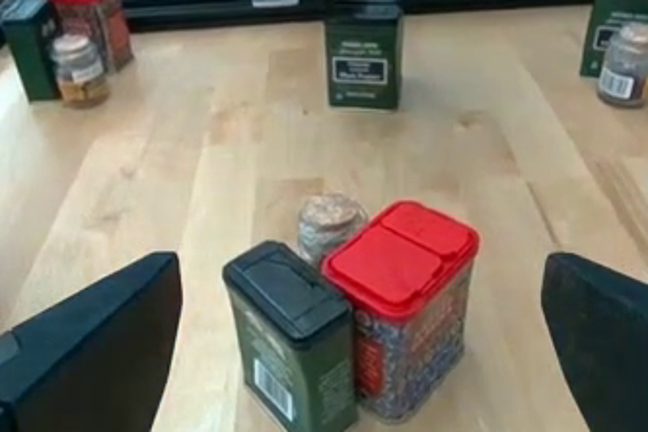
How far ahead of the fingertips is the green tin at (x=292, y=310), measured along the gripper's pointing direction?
approx. 0.123 meters
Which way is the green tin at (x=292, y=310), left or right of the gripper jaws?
left
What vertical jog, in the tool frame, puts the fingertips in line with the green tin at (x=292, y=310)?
0.080 meters down
